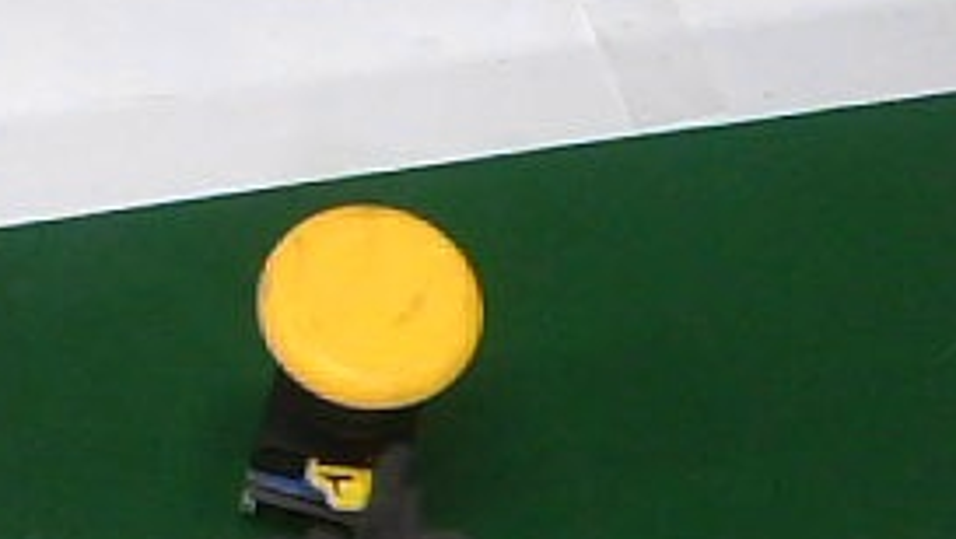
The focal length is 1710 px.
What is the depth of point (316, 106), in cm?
47.9
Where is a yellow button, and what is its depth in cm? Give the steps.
Pixel: (369, 302)
Edge pixels: (260, 306), (481, 306)
Apparent size = 481 − 260 = 221 px
Real size ≈ 3.9 cm
Distance = focal length × real size ÷ apparent size = 1710 × 3.9 ÷ 221 = 30.2 cm
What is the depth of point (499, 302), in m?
0.377
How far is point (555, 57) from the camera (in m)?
0.497
